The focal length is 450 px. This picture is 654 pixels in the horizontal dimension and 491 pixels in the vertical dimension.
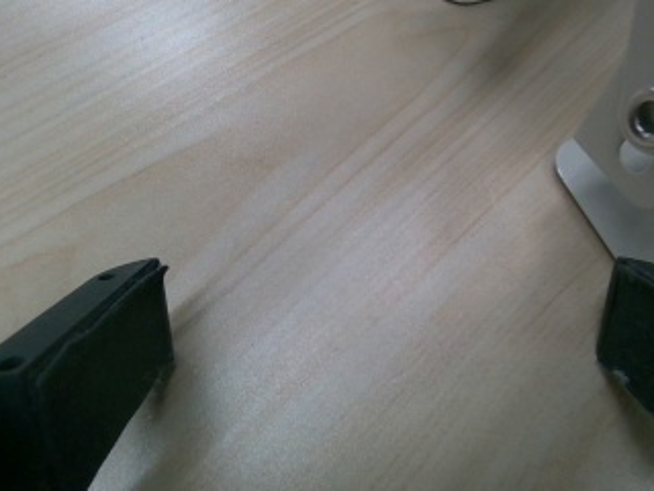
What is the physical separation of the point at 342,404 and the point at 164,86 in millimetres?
106

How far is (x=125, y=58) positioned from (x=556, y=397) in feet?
0.507

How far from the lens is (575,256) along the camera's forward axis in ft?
0.360

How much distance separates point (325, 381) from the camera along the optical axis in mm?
98

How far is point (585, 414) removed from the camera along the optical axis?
0.093m

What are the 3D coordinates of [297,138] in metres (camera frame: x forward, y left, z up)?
(0.128, 0.008, 0.031)

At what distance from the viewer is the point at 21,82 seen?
0.138 metres

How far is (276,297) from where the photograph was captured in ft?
0.349

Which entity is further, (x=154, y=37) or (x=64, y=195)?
(x=154, y=37)

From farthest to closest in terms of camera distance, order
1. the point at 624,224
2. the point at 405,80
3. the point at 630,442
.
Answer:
the point at 405,80
the point at 624,224
the point at 630,442

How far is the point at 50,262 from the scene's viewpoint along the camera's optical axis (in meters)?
0.111

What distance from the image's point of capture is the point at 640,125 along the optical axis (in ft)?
0.230

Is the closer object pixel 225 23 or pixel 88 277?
pixel 88 277

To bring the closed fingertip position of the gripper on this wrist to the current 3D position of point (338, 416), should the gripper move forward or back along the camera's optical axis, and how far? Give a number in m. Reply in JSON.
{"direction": "back", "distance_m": 0.019}

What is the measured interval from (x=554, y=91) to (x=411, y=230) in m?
0.069

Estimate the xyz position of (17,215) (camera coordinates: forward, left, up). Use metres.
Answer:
(0.117, 0.081, 0.008)

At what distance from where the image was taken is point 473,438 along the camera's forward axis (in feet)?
0.302

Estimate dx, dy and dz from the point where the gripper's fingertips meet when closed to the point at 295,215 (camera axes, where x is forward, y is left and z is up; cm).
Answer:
(0.3, 2.1, 1.5)

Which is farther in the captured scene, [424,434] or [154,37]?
[154,37]

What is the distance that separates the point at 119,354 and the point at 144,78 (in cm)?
9.9

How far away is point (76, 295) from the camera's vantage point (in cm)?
7.3

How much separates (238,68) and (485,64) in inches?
3.09

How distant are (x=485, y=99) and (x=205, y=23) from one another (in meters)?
0.095

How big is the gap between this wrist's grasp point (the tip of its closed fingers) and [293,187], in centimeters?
3.3

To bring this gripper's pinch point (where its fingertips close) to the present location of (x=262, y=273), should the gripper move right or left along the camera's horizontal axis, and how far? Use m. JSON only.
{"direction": "left", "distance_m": 0.029}

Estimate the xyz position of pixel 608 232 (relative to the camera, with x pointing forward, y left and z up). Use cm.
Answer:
(11.1, -7.2, 0.3)

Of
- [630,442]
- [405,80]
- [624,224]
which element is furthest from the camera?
[405,80]
